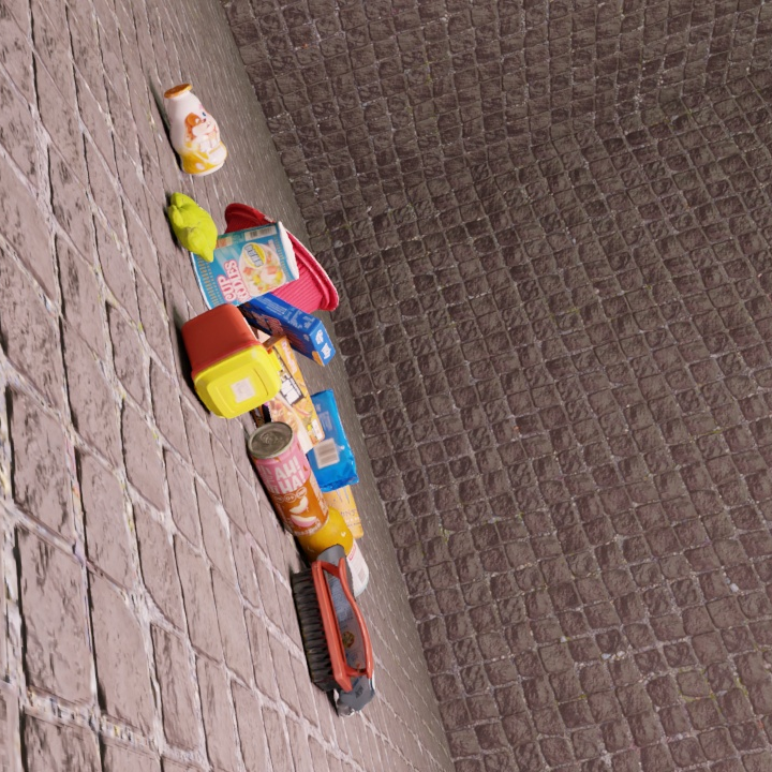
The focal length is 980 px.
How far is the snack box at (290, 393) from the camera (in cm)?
122.1
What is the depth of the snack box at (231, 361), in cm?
94.0
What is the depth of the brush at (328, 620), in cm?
110.0
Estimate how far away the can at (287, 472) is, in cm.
114.2
